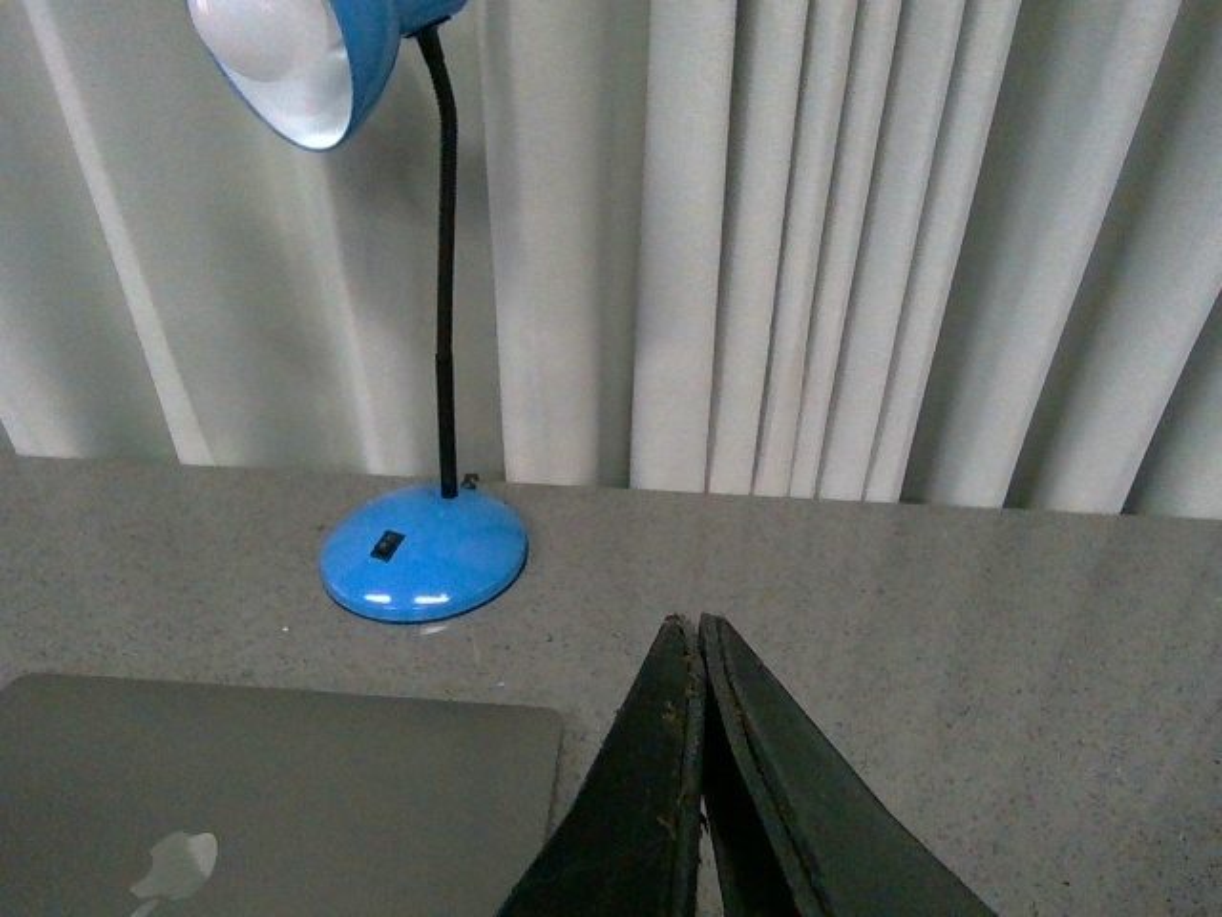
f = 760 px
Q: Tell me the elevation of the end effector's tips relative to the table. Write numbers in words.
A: twenty-six centimetres
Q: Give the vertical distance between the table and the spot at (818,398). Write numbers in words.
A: nine centimetres
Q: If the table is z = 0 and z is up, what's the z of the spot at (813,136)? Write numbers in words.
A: twenty-seven centimetres
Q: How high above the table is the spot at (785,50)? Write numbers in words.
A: thirty-two centimetres
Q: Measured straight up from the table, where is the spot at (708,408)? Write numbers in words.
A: eight centimetres
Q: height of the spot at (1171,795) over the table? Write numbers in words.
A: zero centimetres
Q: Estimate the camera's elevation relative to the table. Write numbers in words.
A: thirty-three centimetres
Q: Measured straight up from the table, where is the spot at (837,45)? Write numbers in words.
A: thirty-two centimetres
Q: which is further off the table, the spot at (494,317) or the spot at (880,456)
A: the spot at (494,317)
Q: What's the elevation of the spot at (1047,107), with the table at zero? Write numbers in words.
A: twenty-nine centimetres
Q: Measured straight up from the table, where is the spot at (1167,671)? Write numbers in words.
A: zero centimetres
